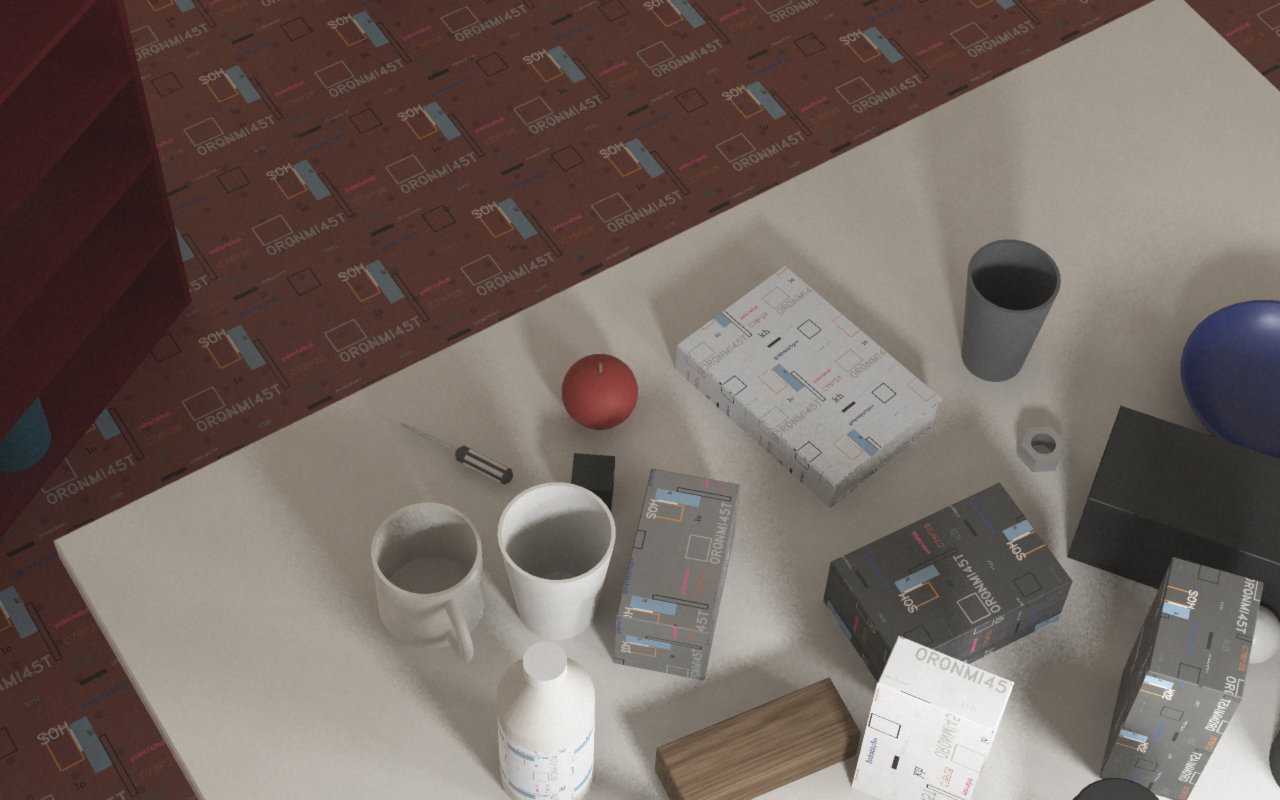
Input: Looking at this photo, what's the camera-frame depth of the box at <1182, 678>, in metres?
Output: 1.53
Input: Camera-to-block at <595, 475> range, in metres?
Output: 1.78
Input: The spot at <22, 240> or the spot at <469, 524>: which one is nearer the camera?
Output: spot at <469, 524>
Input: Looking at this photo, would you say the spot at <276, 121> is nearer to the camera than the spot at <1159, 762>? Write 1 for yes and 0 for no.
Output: 0
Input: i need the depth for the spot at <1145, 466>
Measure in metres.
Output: 1.73
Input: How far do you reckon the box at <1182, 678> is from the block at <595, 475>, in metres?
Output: 0.49
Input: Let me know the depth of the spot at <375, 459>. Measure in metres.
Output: 1.82
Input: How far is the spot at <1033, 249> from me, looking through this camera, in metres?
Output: 1.82
